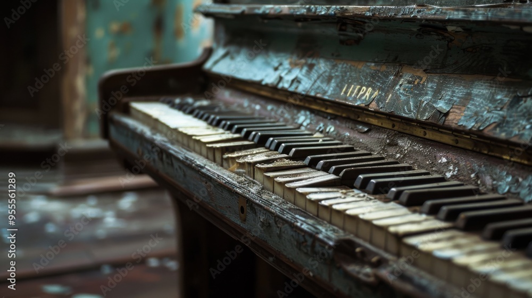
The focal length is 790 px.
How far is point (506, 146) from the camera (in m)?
0.645
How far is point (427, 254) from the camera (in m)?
0.550
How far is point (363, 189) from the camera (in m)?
0.663
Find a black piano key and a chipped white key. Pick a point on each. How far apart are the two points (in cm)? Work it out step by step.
Black piano key: pixel (436, 195), depth ≈ 62.8 cm
Chipped white key: pixel (390, 222), depth ≈ 58.5 cm
Gap in the image plane ≈ 4.7 cm
Depth gap = 62.8 - 58.5 = 4.3 cm
Total distance = √(gap in the image plane² + depth gap²) = √(4.7² + 4.3²) = 6.4 cm
